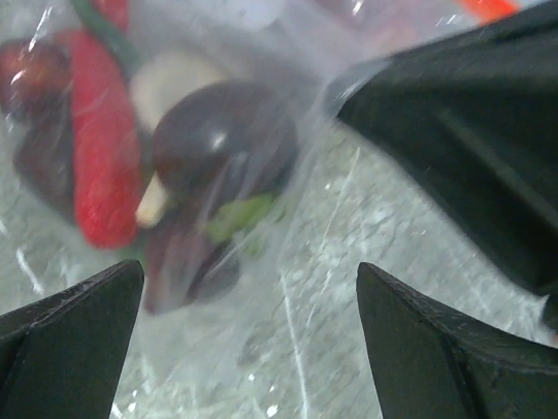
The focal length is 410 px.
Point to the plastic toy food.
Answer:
[224, 138]

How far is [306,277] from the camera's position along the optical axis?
0.306m

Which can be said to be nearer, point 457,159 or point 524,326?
point 457,159

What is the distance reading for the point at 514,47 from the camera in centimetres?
8.4

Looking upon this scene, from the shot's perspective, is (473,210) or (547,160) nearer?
(547,160)

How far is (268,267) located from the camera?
297 millimetres

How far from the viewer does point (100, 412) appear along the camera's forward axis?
112 millimetres

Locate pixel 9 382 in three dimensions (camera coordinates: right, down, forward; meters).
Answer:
(-0.050, 0.032, 0.072)

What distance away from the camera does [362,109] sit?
0.113m

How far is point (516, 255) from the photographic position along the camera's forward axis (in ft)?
0.338

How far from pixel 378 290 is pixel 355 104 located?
0.183 ft

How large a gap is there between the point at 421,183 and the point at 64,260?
0.748 ft

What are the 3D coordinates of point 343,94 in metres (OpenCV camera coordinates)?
(0.018, -0.032, 0.114)

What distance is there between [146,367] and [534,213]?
9.59 inches

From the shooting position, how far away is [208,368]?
0.893ft

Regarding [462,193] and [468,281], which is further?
[468,281]

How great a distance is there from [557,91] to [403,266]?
0.906ft

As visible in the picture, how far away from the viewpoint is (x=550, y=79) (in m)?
0.074
